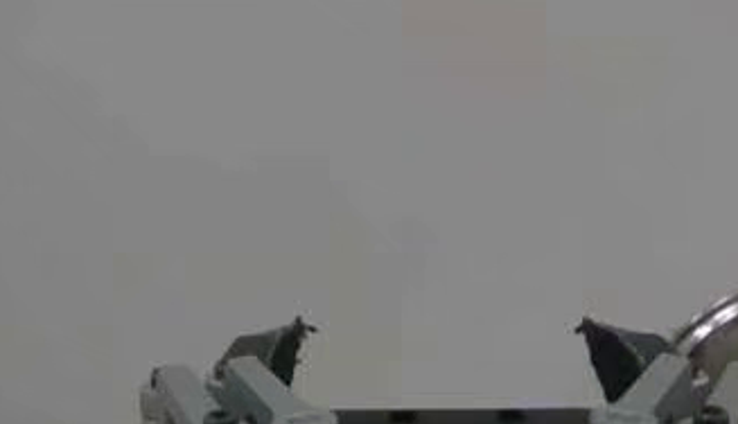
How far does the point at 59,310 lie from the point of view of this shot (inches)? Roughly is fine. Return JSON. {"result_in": 26}
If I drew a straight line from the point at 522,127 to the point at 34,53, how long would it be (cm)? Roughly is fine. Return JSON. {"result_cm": 43}
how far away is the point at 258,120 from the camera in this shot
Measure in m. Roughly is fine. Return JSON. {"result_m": 0.65}
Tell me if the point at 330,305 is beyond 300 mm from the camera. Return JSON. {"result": true}
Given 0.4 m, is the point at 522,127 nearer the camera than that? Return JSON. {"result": false}
